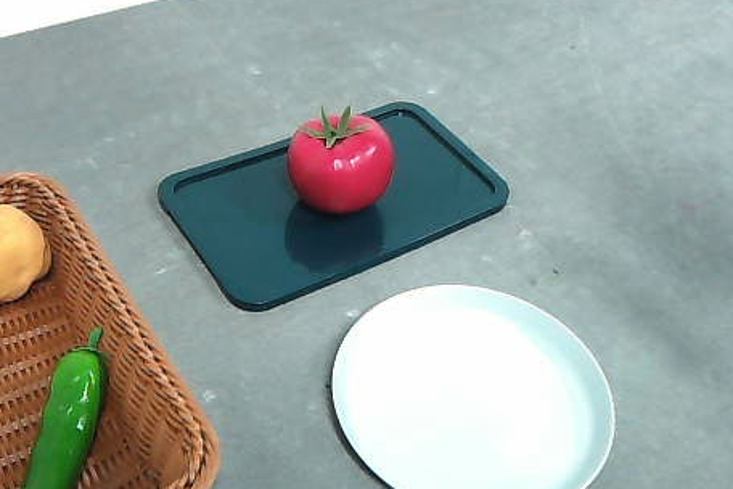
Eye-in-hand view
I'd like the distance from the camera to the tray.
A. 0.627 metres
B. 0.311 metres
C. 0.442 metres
A. 0.627 metres
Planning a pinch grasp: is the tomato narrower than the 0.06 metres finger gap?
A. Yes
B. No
B. No
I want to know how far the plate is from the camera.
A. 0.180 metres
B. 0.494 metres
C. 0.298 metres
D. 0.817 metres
B. 0.494 metres
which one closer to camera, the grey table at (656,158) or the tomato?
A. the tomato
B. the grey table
A. the tomato
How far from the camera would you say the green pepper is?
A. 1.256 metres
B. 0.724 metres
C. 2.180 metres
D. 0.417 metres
D. 0.417 metres
